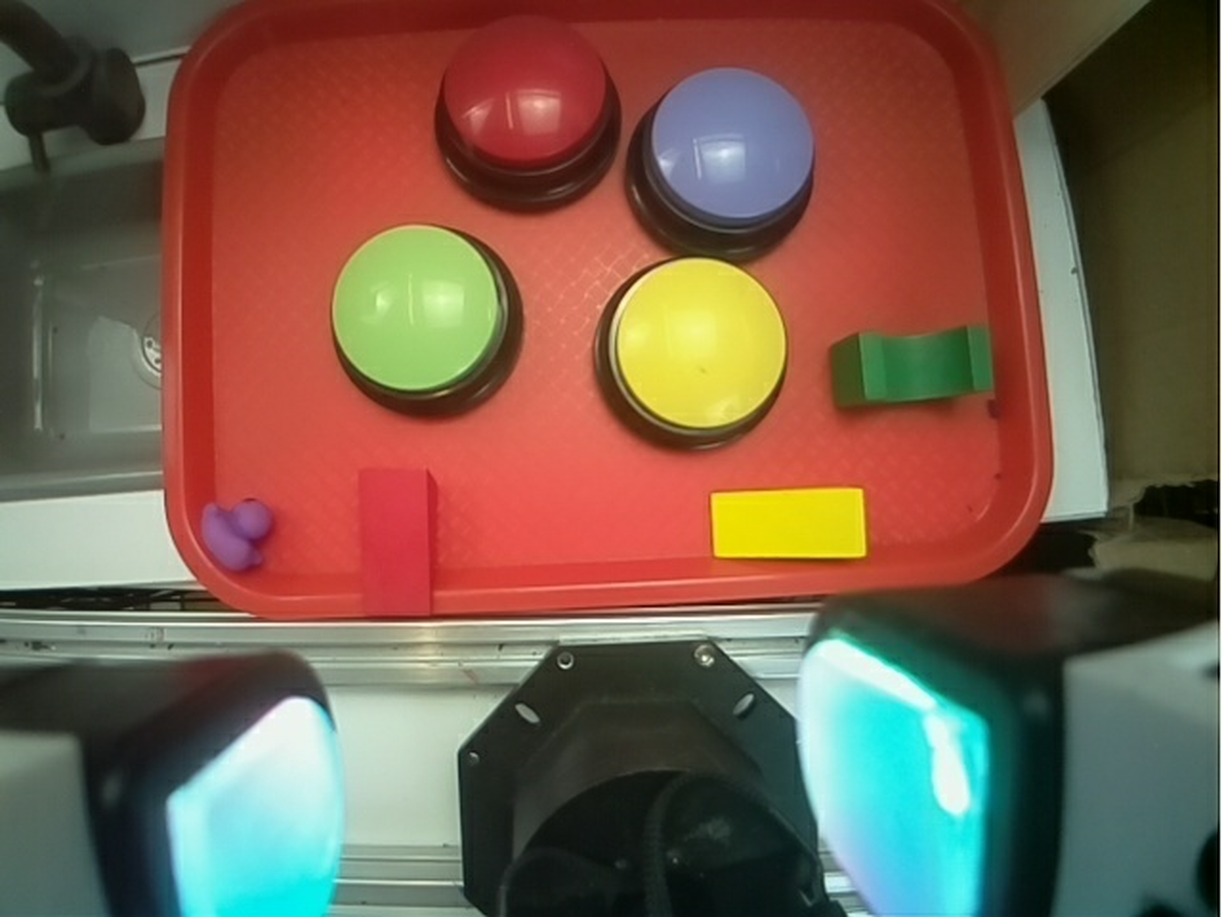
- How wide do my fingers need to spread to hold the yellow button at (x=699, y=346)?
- 7.5 cm.
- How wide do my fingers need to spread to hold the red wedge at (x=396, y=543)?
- 3.1 cm.
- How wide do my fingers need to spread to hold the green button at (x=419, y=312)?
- 7.3 cm.
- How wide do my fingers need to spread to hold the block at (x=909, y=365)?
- 3.0 cm.
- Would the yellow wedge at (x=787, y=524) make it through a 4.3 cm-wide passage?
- Yes.
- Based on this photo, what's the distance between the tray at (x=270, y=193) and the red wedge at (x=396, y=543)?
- 18.5 cm.
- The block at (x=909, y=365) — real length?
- 6.8 cm.
